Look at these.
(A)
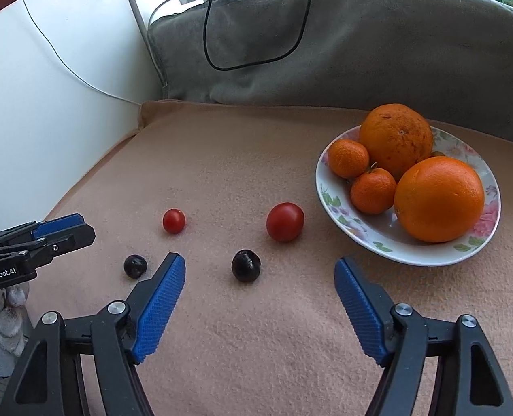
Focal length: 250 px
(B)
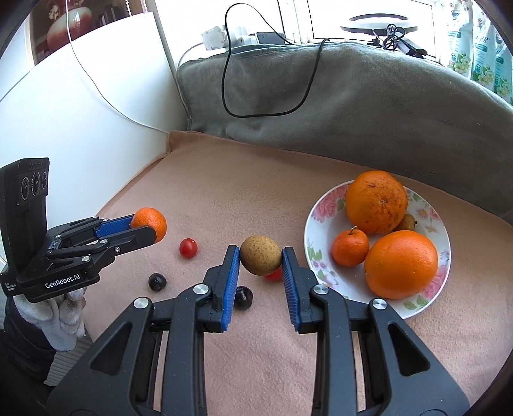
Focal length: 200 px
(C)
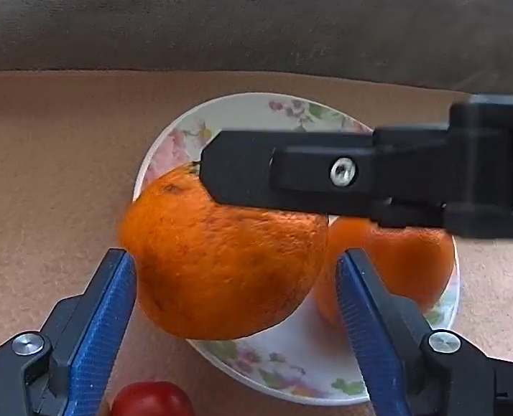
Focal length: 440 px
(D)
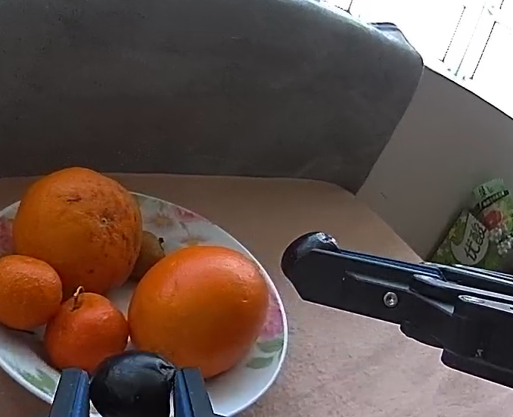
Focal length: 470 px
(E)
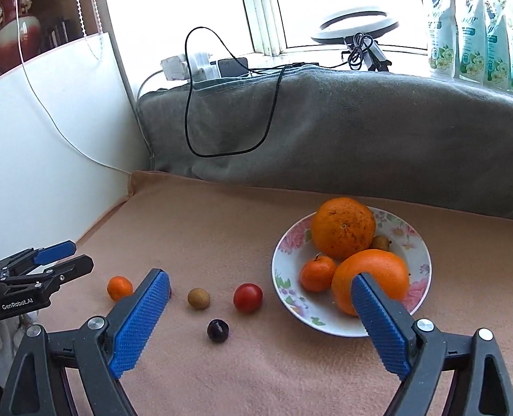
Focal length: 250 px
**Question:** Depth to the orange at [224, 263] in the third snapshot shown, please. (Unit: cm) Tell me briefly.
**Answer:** Roughly 12 centimetres.

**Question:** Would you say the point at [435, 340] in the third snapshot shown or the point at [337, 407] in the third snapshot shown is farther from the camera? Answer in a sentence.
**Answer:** The point at [337, 407] in the third snapshot shown sits farther back.

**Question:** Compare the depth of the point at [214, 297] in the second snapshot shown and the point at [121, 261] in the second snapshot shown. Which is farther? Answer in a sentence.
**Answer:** The point at [121, 261] in the second snapshot shown is the farther one.

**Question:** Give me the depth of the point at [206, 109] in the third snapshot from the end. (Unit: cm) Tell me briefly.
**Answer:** Depth: 24 centimetres.

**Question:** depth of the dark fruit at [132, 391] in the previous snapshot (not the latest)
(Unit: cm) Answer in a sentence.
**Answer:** It's 11 centimetres away.

